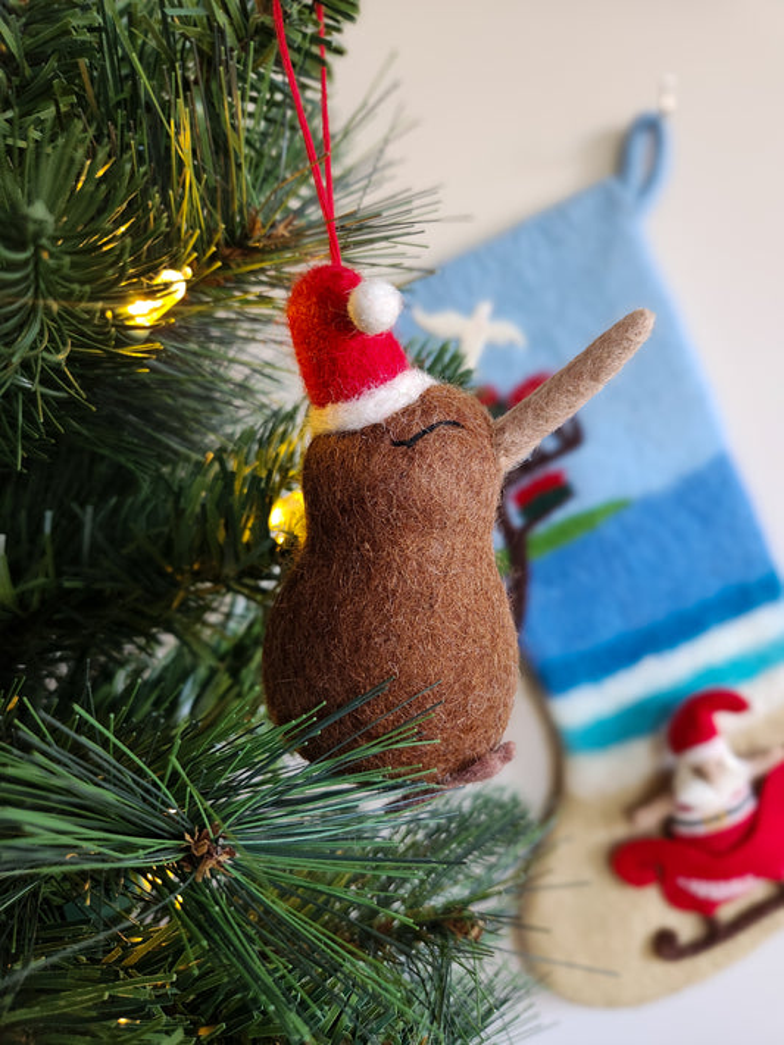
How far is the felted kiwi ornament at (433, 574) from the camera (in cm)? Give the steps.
Opposite edges: (381, 280), (309, 758)
Physical size ≈ 14.2 cm
Size in pixels = √((381 − 309)² + (758 − 280)²) = 483 px
Focal length ≈ 880 px
Depth = focal length × physical size ÷ size in pixels = 880 × 14.2 ÷ 483 = 25.9 cm
